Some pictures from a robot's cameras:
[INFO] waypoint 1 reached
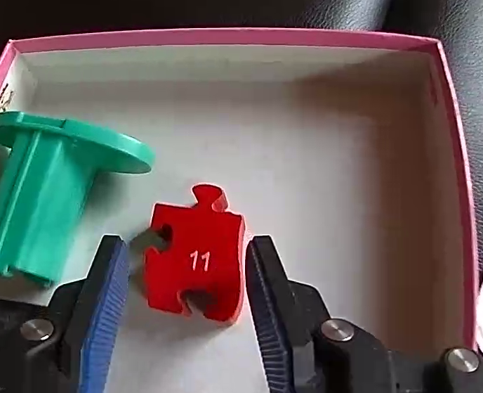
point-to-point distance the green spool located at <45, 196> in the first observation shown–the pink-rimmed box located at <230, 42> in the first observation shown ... 9.0cm
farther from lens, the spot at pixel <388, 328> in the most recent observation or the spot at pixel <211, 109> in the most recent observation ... the spot at pixel <211, 109> in the most recent observation
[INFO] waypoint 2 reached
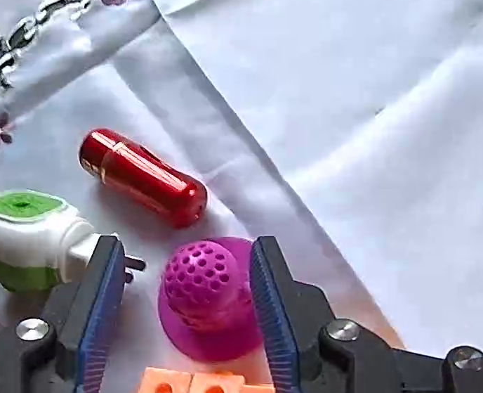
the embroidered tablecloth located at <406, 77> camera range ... 21.5cm
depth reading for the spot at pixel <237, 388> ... 15.1cm
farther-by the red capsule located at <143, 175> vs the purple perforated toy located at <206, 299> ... 4.5cm
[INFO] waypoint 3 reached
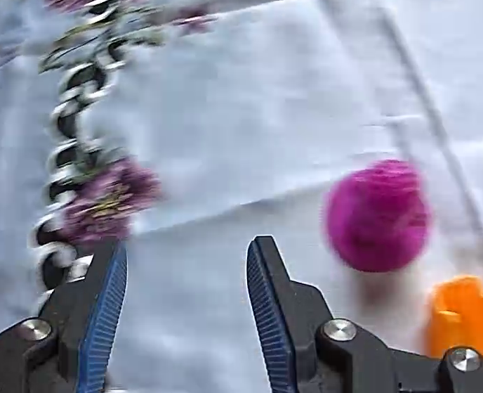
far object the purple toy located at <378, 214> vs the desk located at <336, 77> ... the desk
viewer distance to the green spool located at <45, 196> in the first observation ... 13.8cm
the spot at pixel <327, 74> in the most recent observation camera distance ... 25.7cm
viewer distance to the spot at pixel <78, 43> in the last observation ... 28.6cm
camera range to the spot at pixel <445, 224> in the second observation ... 18.0cm
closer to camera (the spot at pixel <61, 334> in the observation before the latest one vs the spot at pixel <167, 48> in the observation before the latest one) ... the spot at pixel <61, 334> in the observation before the latest one
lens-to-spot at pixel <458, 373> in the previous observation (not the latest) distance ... 7.1cm
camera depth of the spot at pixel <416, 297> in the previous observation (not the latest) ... 16.9cm
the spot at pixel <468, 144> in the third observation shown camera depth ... 22.6cm
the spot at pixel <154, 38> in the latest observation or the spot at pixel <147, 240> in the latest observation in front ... the spot at pixel <147, 240> in the latest observation
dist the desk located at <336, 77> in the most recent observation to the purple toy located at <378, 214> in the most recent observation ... 10.6cm
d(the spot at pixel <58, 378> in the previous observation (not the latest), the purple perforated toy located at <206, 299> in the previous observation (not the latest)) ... 8.3cm
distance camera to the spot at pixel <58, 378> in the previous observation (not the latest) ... 7.0cm
